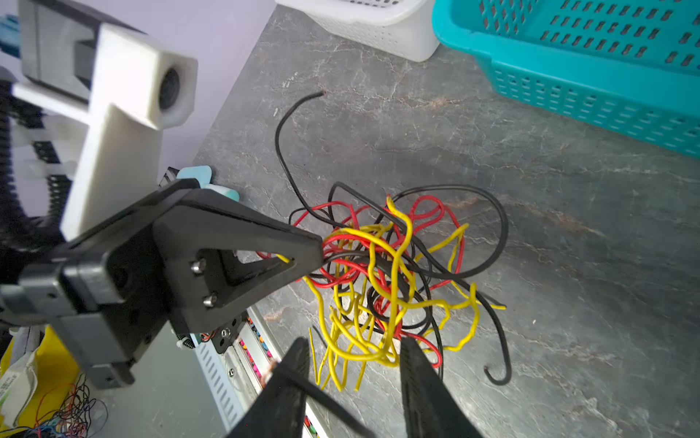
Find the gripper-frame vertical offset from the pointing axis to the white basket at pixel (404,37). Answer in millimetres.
Up: 121mm.
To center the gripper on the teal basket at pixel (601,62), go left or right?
Right.
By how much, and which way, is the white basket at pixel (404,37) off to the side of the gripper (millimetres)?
Right: 53mm.
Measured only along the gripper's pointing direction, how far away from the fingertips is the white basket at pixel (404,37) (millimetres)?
224mm.
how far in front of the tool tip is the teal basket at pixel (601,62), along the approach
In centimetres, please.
8.1cm.
